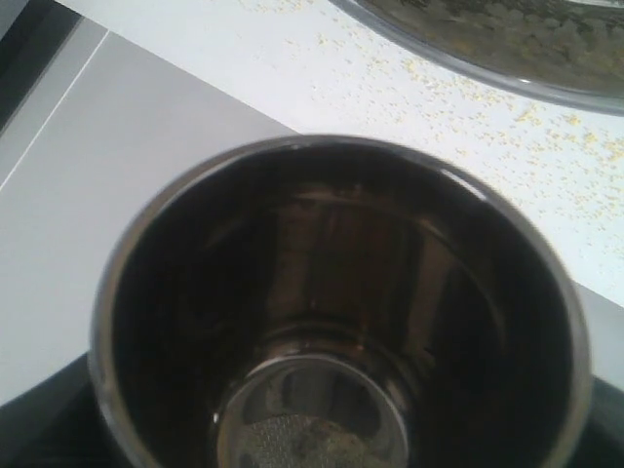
Depth to the point at (567,236), please. I need it in centimeters. Roughly is fine. 39
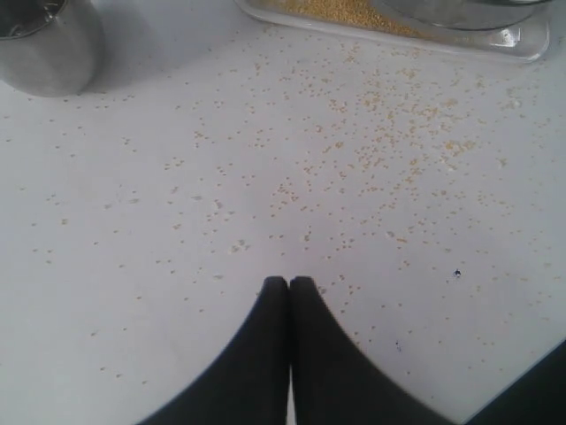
Depth to the point at (269,18), please. I need it in centimeters. Roughly is fine. 33
